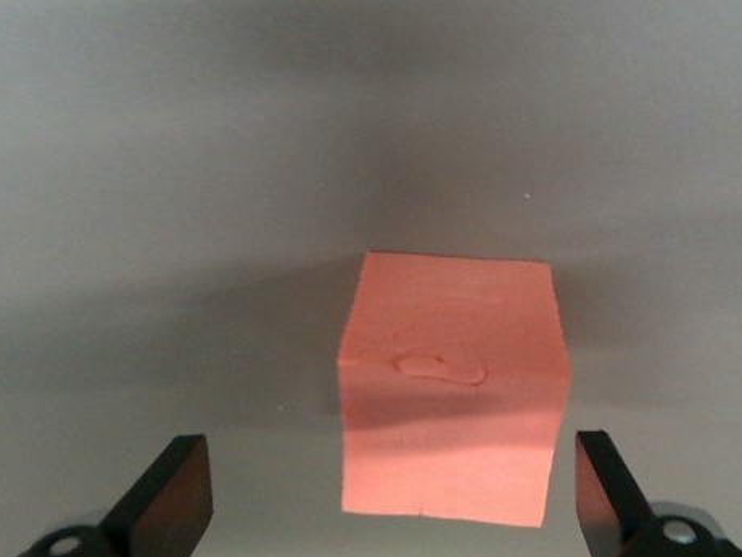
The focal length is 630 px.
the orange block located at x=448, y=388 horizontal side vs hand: right
